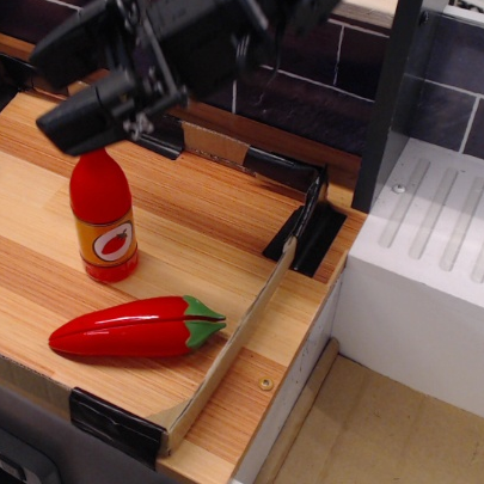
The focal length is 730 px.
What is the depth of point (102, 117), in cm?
33.2
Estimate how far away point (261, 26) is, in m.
0.332
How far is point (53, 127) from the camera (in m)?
0.325
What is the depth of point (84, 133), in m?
0.336
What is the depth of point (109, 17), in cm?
36.1
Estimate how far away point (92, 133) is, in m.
0.337
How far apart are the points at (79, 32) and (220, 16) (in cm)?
7.8
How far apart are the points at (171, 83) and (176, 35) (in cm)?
3.0
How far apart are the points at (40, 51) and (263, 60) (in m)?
0.112
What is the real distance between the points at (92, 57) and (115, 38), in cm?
2.6
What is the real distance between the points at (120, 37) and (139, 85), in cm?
4.9
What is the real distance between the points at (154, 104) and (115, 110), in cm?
1.8
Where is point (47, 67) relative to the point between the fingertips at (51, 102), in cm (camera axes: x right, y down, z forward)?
-0.5, -2.0, 1.6
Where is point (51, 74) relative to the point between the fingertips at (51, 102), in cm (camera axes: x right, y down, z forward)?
-0.3, -1.7, 2.0
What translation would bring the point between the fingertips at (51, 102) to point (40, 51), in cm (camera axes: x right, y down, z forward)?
-0.8, -2.6, 0.9
